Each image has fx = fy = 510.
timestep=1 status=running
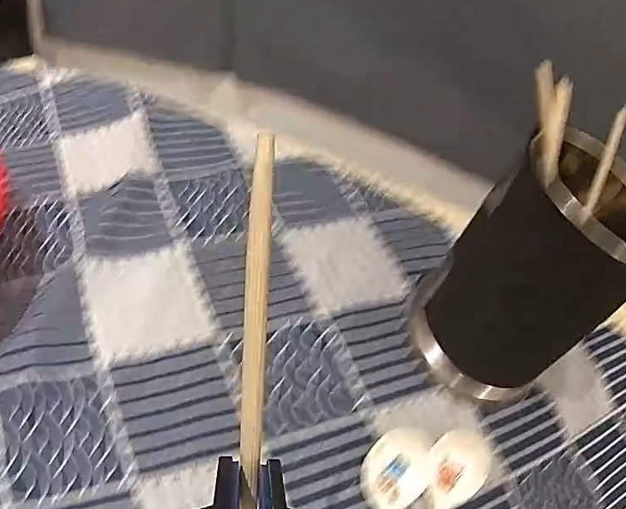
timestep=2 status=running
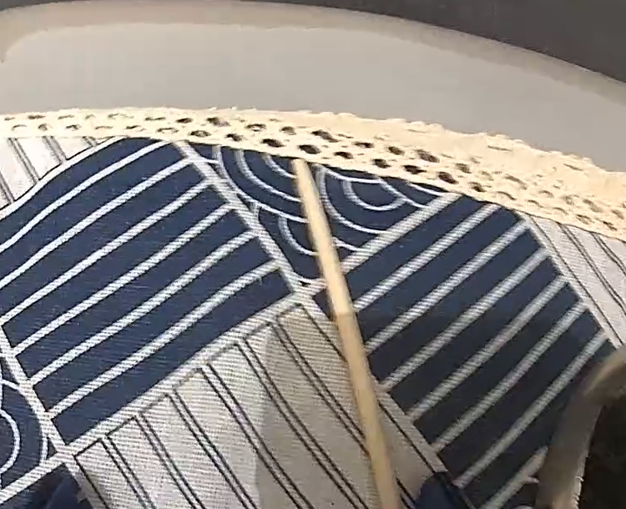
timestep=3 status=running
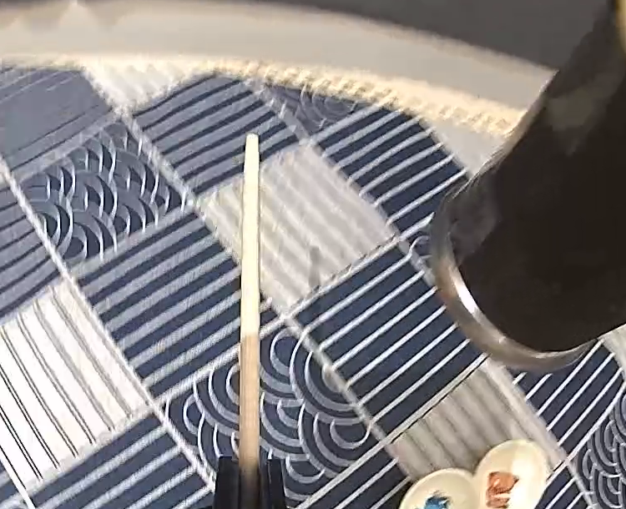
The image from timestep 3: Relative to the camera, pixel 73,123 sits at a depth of 25 cm.
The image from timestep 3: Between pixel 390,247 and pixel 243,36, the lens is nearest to pixel 390,247.
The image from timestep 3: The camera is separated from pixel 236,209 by 24 cm.
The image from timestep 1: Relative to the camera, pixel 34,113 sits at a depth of 40 cm.
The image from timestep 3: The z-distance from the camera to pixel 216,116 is 26 cm.
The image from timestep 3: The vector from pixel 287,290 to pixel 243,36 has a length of 17 cm.
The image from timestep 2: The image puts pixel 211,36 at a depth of 16 cm.
